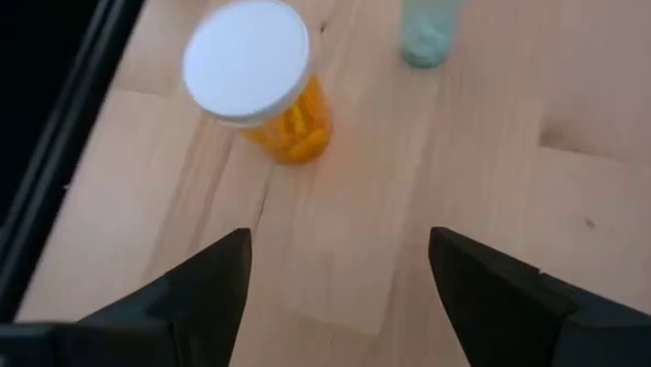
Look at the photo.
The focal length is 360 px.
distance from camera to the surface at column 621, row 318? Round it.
I'd estimate 6cm.

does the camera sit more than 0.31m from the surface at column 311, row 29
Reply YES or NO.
NO

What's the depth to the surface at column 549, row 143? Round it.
About 15cm from the camera.

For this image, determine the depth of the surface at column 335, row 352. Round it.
It's 14cm away.

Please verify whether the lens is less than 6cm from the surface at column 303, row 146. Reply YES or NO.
NO

